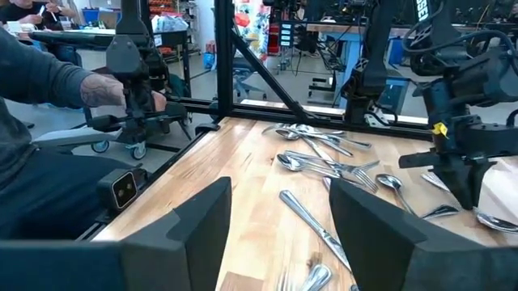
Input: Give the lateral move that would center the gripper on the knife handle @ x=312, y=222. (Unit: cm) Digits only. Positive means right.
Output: 6.6
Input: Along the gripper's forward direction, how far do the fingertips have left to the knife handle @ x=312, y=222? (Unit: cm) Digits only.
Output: 21.2
